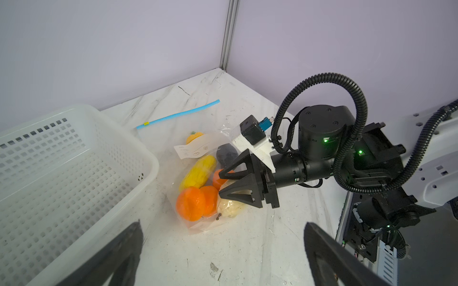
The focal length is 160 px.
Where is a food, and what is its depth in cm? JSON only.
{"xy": [189, 205], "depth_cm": 31.0}
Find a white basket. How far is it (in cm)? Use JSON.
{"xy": [77, 168], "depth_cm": 37.3}
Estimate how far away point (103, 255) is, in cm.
6.9
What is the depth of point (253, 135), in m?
0.240
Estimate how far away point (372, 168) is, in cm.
24.3
